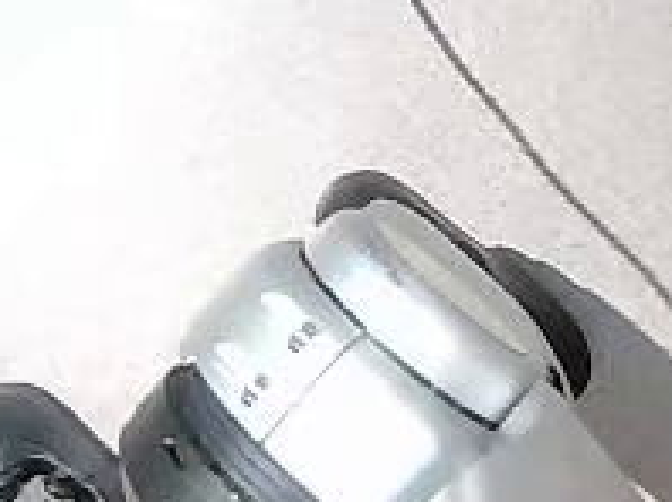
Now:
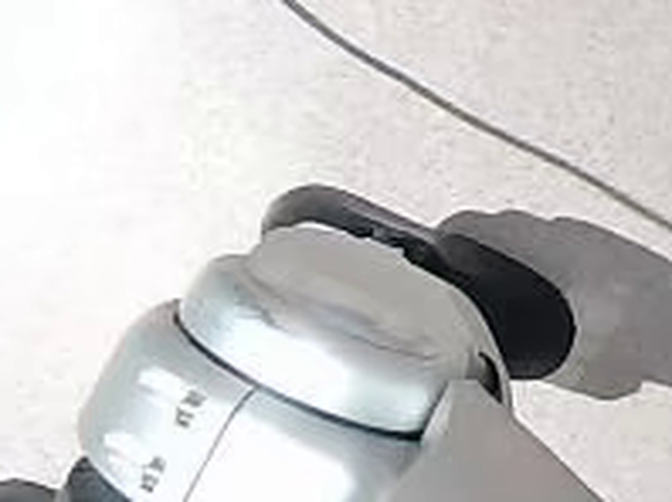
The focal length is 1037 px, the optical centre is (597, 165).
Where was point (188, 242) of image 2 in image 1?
[250, 198]
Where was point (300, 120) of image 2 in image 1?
[384, 109]
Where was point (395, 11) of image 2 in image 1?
[497, 31]
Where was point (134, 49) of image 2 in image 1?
[250, 4]
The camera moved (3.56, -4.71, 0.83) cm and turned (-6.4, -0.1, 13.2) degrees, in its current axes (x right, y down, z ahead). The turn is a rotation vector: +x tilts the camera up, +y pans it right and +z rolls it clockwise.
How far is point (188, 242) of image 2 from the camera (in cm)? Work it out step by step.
Match in image 1: (250, 198)
Lens distortion: small
Corrected for the turn = (250, 198) rotated by (6.4, 0.1, -13.2) degrees = (256, 161)
Parallax in y = 161 - 242 = -81 px
Pixels from centre = 161 - 165 = -4 px
Depth = (focal length * move down - pixels from centre * move ahead) / parallax = (1037 * (-4.71) - (-4) * 0.83) / (-81) = (-4884.27 - (-3.32)) / (-81) = -4880.95 / (-81) = 60.3 cm
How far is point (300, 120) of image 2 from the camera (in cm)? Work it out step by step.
Match in image 1: (384, 109)
Lens distortion: small
Corrected for the turn = (384, 109) rotated by (6.4, 0.1, -13.2) degrees = (363, 43)
Parallax in y = 43 - 120 = -77 px
Pixels from centre = 43 - 165 = -122 px
Depth = (focal length * move down - pixels from centre * move ahead) / parallax = (1037 * (-4.71) - (-122) * 0.83) / (-77) = (-4884.27 - (-101.26)) / (-77) = -4783.01 / (-77) = 62.1 cm
